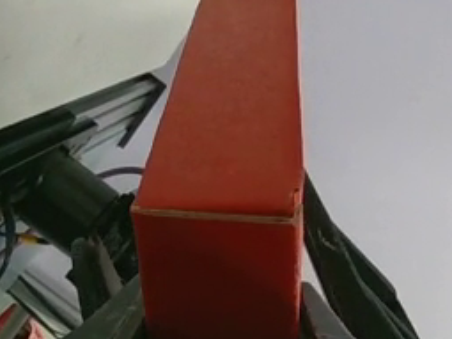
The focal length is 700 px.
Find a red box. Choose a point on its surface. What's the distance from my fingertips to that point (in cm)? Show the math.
Where the fingertips would meet: at (224, 290), depth ≈ 14.9 cm
Red box: at (218, 210), depth ≈ 9.9 cm
Forward = object depth - fingertip depth = 9.9 - 14.9 = -5.0 cm
Right of the fingertips ≈ 0.1 cm
Down from the fingertips ≈ -1.7 cm
Straight-line distance = √(forward² + right² + down²) = √((-5.0)² + 0.1² + (-1.7)²) = 5.3 cm
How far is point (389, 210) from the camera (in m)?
0.816
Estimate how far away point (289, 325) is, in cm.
10.7
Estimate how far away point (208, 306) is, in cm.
10.8
